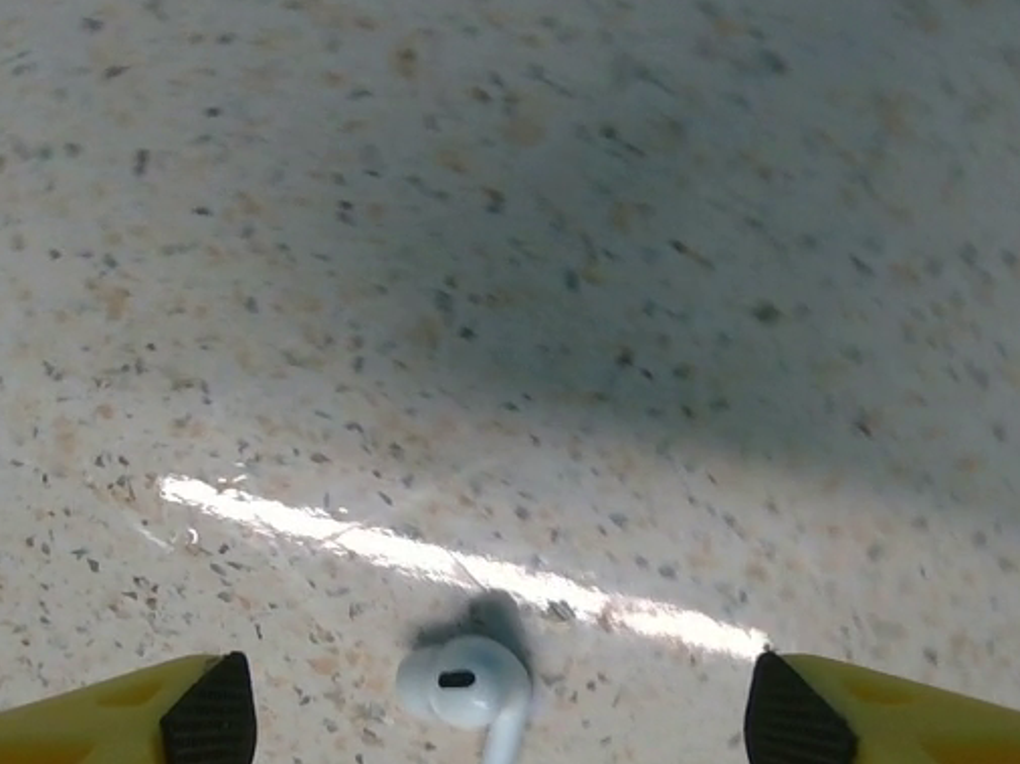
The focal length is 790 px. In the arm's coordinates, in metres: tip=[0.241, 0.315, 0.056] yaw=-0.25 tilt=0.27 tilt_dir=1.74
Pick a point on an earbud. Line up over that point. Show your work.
Earbud: pixel (469, 684)
Going straight down, the gripper lands at: (527, 542)
Gap right in the picture: about -0.009 m
Gap up in the picture: about -0.019 m
Picture right, in the arm's axes = (cos(yaw), sin(yaw)) = (cos(-0.25), sin(-0.25)) = (0.969, -0.247)
Picture up, in the arm's axes = (-sin(yaw), cos(yaw)) = (0.247, 0.969)
Move = gap right * picture right + gap up * picture up = -0.009 * (0.969, -0.247) + (-0.019) * (0.247, 0.969) = (-0.013, -0.016) m
New position = tip + move = (0.241, 0.315) + (-0.013, -0.016) = (0.228, 0.299) m
Distance to move = sqrt((-0.013)^2 + (-0.016)^2) = 0.021 m
Lined up to begin with (within 0.02 m)? 0.021 >= 0.02, so no
